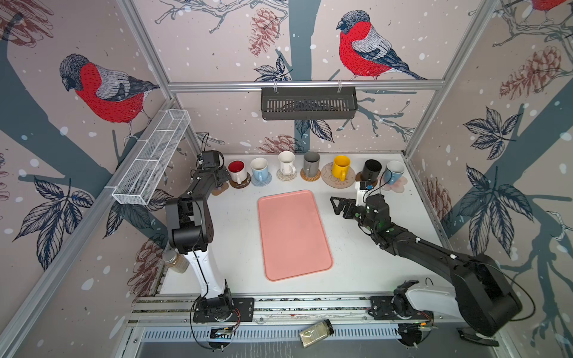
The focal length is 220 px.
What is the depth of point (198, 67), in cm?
91.1
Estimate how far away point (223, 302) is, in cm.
65.1
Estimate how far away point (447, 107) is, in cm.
99.8
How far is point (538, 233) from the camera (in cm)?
58.8
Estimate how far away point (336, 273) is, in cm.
83.3
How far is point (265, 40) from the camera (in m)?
0.844
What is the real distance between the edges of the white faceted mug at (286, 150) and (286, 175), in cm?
12.2
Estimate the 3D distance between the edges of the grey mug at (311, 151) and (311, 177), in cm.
13.0
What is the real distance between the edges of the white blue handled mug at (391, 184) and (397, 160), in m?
0.129
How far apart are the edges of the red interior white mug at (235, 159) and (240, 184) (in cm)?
13.2
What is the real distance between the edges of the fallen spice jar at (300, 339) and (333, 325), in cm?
10.7
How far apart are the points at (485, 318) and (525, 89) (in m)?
0.621
